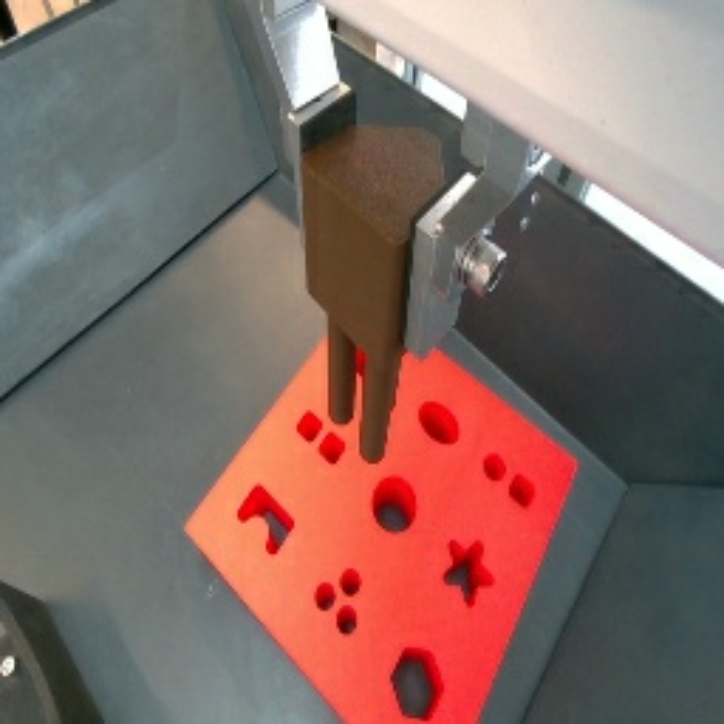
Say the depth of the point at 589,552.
Its depth is about 38.8 cm.
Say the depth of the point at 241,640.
Its depth is about 35.6 cm.
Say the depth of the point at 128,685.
Its depth is about 34.2 cm.
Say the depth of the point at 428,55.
Its depth is about 8.3 cm.
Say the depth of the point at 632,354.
Its depth is about 35.0 cm.
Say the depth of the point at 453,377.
Its depth is about 40.3 cm.
